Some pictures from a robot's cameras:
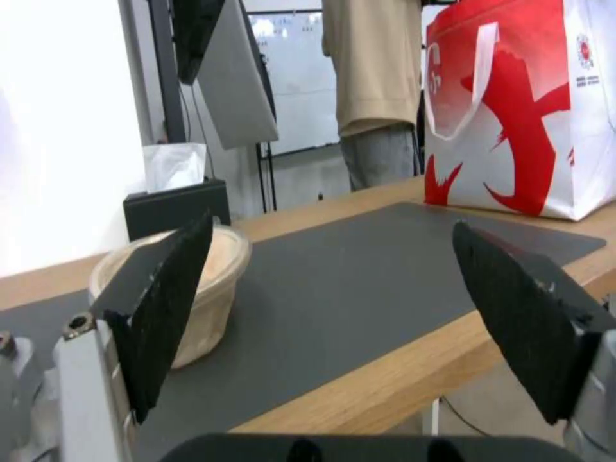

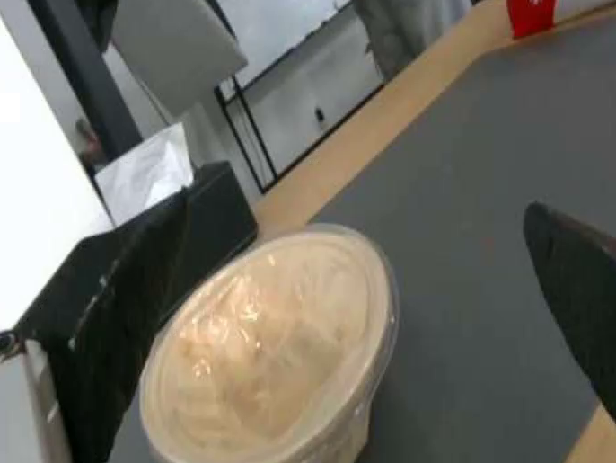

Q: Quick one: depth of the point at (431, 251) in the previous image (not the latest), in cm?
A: That's 47.2 cm.
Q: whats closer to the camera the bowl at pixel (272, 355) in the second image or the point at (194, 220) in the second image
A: the bowl at pixel (272, 355) in the second image
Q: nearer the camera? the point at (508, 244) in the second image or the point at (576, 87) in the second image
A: I'd say the point at (508, 244) in the second image.
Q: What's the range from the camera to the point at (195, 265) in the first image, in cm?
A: About 11.4 cm.
